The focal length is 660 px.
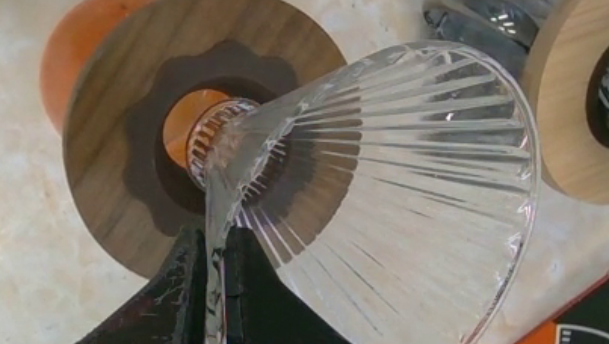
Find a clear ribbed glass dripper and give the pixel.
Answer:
(384, 184)

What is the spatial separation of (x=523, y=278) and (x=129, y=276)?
0.292m

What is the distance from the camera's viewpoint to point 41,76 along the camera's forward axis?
308 millimetres

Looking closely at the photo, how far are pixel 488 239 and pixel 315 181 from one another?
5.4 centimetres

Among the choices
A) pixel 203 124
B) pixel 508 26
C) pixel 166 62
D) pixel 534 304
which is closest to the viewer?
pixel 166 62

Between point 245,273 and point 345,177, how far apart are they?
0.096 meters

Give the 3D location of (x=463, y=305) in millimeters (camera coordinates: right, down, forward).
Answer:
(47, 40, 202)

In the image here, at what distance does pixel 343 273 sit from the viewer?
0.201m

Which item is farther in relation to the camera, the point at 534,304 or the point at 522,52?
the point at 534,304

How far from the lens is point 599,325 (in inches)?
19.78

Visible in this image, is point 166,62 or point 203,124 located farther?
point 203,124

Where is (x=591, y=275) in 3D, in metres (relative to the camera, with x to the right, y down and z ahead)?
(0.220, 0.079, 0.531)

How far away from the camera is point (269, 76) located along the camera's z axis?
0.682 feet

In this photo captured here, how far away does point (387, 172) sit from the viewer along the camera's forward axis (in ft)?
0.640

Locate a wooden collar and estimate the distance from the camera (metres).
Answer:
(121, 132), 0.192 metres

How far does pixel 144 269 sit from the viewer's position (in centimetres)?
20.9

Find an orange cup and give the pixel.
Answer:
(86, 47)

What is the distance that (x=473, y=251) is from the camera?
7.87 inches

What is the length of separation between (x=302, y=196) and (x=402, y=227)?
32mm

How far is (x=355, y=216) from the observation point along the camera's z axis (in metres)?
0.201
